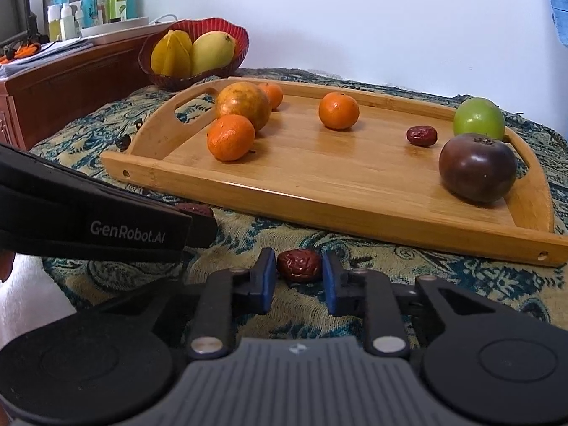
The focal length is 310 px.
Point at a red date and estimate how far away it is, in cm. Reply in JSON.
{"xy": [297, 265], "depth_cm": 15.0}
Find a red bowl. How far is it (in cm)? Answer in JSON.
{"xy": [208, 25], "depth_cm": 60.5}
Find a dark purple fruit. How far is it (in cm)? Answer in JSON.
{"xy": [476, 165], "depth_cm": 20.0}
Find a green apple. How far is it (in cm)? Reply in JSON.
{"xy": [478, 116], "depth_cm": 26.5}
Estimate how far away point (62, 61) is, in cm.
38.1
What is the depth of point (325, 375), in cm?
4.8
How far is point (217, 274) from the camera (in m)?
0.091
